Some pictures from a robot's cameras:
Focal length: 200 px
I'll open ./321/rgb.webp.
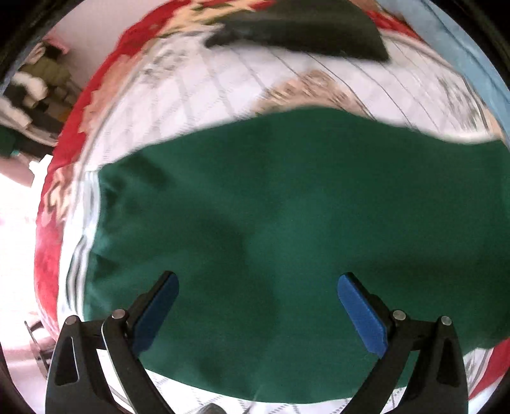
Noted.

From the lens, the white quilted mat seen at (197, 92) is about 0.25 m away.
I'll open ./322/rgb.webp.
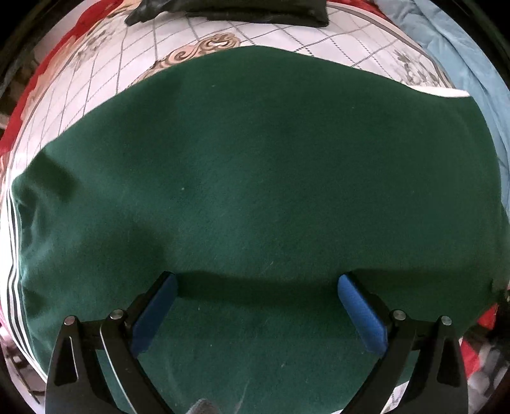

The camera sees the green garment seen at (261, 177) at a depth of 0.12 m.
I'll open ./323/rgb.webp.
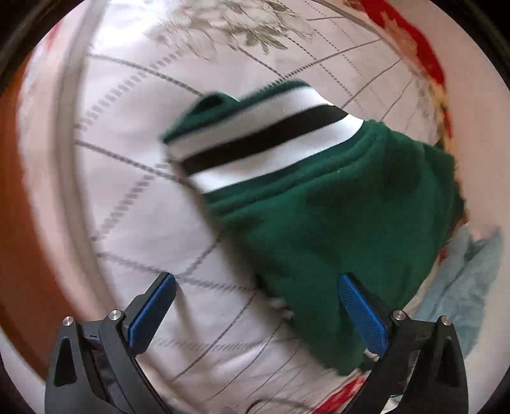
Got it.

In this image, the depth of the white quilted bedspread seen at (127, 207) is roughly 0.09 m.
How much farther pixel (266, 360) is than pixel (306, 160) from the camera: 0.04 m.
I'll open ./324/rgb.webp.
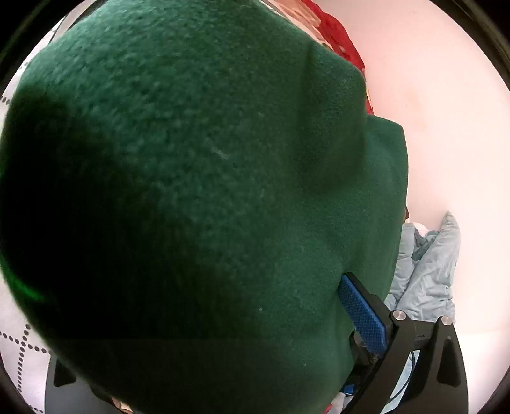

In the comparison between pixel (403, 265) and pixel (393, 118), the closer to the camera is pixel (403, 265).
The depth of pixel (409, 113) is 0.64 m.
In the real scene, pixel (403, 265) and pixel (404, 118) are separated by 0.71 m, point to point.
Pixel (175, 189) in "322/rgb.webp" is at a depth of 0.12 m.
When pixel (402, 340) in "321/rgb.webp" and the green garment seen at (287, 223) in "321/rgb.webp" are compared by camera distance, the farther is the green garment seen at (287, 223) in "321/rgb.webp".
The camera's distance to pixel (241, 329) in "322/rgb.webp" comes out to 0.11 m.
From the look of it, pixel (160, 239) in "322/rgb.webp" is 0.11 m from the camera.
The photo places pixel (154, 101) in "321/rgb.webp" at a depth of 0.25 m.
